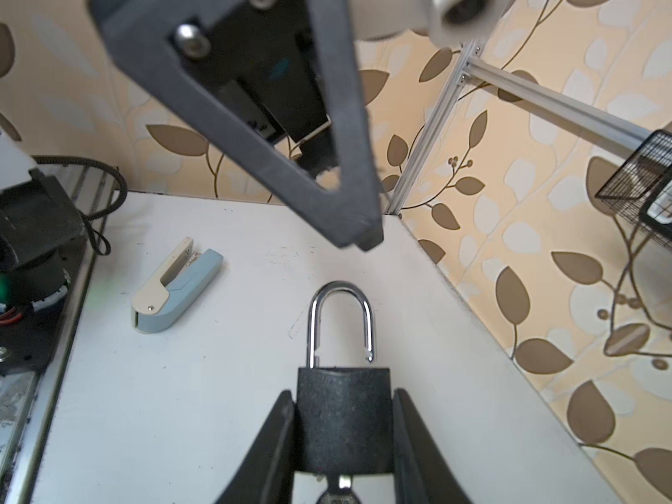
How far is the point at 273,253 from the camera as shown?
0.570 metres

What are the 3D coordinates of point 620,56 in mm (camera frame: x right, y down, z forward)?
(486, -313, 459)

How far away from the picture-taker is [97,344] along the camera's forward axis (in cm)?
35.0

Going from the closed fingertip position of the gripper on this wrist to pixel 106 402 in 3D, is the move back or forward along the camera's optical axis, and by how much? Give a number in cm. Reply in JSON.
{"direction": "forward", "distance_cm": 21.8}

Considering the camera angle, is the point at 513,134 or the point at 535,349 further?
the point at 513,134

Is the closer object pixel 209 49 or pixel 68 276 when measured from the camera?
pixel 209 49

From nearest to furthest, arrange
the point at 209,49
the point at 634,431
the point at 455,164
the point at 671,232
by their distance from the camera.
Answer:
the point at 209,49 < the point at 671,232 < the point at 634,431 < the point at 455,164

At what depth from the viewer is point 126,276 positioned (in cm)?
42.6

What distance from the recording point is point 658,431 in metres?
0.422

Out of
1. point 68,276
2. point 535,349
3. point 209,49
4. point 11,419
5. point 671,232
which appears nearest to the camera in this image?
point 209,49

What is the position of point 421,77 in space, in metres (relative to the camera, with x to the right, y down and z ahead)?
(0.218, -0.416, 0.700)

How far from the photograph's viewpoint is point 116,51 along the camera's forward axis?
0.231 ft

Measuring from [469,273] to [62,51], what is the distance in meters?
0.883

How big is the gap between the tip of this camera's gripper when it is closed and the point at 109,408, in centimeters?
34.0

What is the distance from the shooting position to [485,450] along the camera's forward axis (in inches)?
16.53

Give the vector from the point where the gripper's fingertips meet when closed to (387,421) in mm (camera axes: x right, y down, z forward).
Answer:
(15, 2, -5)

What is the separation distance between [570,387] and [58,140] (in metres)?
1.039

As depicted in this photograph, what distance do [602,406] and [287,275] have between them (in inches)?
23.42

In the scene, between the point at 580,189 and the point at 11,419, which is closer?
the point at 11,419

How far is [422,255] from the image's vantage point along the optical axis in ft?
2.509

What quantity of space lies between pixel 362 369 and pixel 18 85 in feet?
2.297

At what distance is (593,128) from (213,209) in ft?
2.374

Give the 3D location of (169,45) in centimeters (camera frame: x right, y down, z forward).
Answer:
(-4.2, -4.9, 7.1)

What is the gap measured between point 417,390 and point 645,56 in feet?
2.048

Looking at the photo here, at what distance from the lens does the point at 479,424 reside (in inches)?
17.64

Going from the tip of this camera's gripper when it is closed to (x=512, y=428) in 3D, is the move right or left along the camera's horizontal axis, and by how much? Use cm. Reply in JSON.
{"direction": "right", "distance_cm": 29.0}

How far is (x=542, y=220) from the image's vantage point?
0.560 metres
